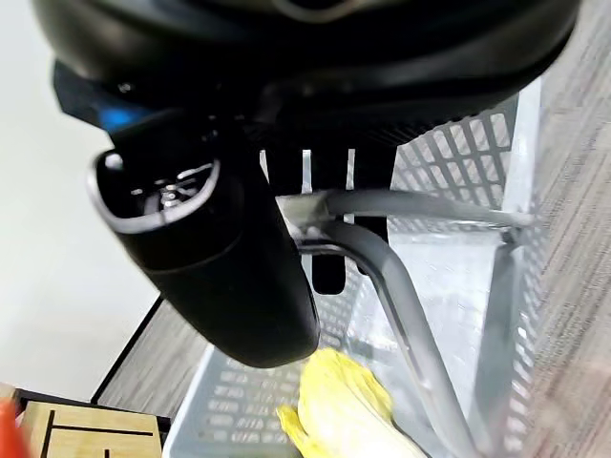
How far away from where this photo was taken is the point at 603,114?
0.65 metres

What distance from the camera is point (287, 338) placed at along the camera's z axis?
0.08 metres

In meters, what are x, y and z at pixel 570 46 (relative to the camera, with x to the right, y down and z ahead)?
(0.745, -0.540, 0.793)

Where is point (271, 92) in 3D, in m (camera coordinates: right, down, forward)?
(-0.006, -0.026, 0.050)

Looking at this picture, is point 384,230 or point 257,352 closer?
point 257,352

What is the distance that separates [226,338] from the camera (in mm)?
73

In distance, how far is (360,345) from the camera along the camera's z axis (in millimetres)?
396

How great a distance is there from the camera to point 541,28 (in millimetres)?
47

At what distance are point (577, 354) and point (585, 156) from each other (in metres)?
0.44

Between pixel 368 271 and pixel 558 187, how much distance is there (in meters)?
0.78

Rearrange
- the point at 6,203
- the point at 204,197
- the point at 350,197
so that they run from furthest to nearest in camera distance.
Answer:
the point at 6,203 → the point at 350,197 → the point at 204,197

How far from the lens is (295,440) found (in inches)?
11.63

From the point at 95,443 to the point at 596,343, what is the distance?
135.5 centimetres

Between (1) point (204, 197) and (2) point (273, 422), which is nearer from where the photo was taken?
(1) point (204, 197)

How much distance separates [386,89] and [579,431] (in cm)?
68.4

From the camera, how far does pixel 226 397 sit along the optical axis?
0.28 metres

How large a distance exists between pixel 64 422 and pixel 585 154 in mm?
1651

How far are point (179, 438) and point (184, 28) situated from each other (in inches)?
12.57

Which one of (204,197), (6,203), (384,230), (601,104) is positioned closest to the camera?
(204,197)

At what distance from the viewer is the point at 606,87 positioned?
673 mm

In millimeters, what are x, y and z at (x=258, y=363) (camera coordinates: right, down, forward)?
(-13, 36, 82)

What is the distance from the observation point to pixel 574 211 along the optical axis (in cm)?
60.7

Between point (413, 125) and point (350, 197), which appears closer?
point (413, 125)
